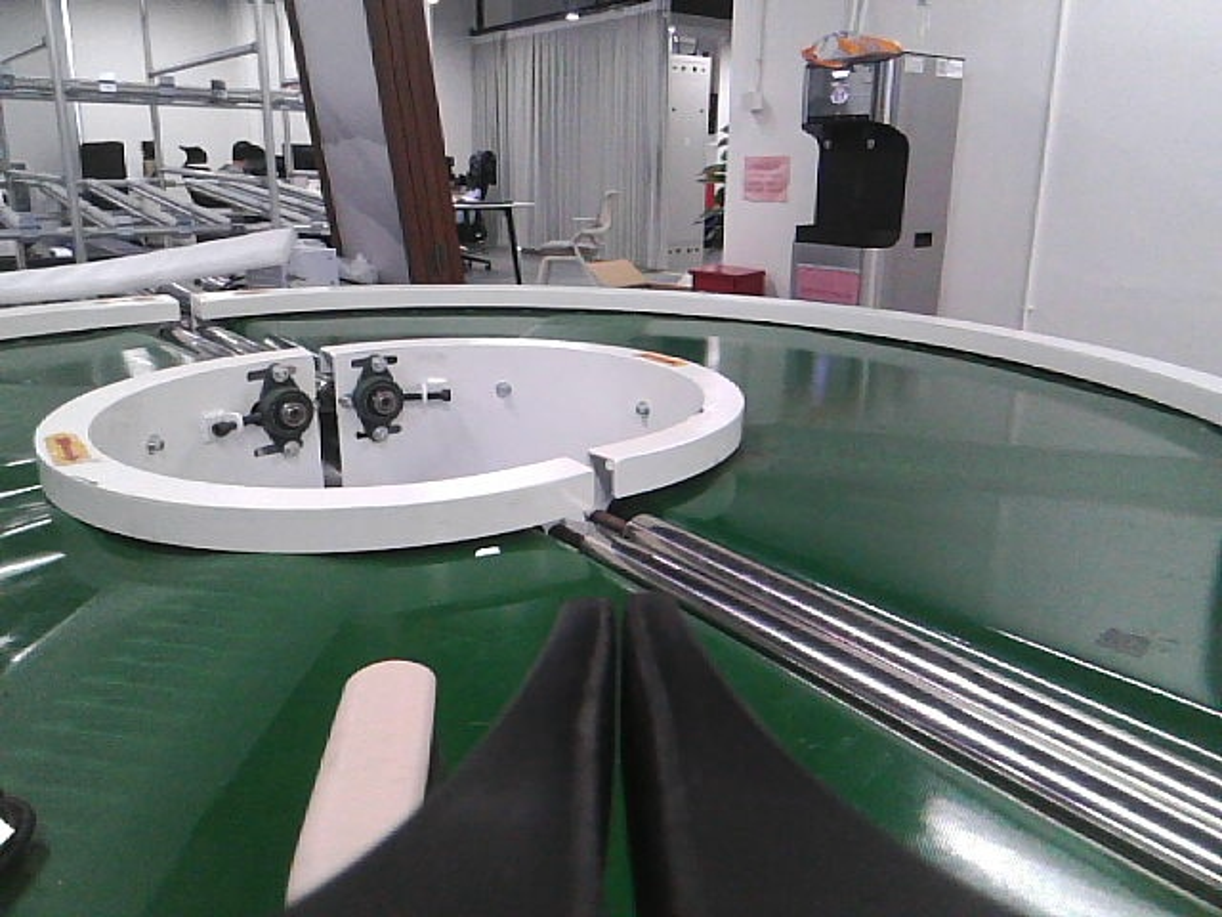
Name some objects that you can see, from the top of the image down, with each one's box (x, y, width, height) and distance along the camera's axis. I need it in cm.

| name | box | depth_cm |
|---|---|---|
| black round metal part | [258, 386, 57, 57] | 105.6 |
| metal rod | [579, 531, 643, 369] | 37.2 |
| black plastic object | [0, 793, 36, 80] | 36.5 |

